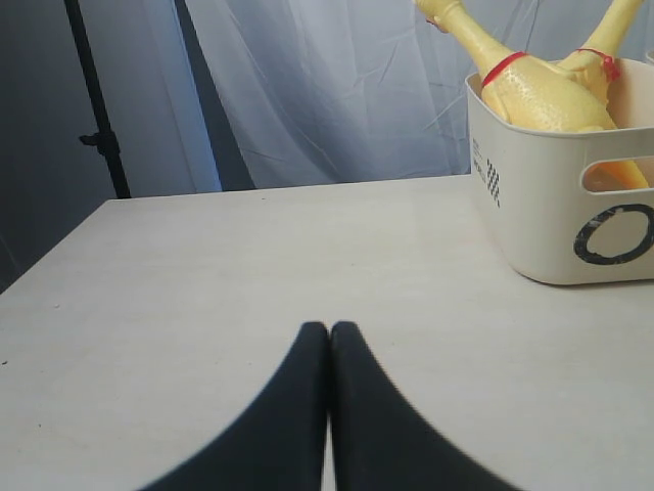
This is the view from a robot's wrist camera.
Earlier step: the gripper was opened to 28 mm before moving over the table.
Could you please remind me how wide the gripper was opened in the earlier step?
The gripper was opened to 28 mm.
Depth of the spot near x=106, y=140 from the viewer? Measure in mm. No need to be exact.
~806 mm.
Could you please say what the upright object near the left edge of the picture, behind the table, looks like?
A thin black pole
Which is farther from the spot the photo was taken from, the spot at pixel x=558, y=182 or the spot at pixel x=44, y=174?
The spot at pixel x=44, y=174.
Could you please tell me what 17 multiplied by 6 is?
17 multiplied by 6 is 102.
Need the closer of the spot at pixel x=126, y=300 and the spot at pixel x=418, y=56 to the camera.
The spot at pixel x=126, y=300.
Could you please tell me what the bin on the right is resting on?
The bin is resting on the table.
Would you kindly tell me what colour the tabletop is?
The tabletop is white or off-white.
